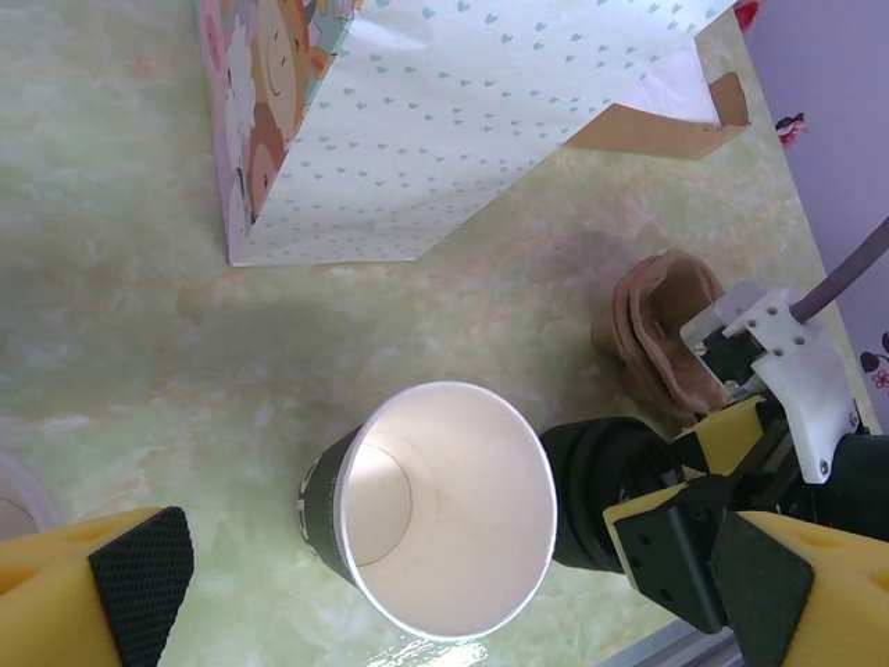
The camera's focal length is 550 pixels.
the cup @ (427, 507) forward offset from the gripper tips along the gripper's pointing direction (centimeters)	14
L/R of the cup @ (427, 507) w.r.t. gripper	left
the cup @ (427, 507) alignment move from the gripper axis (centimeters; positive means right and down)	[-1, 15]
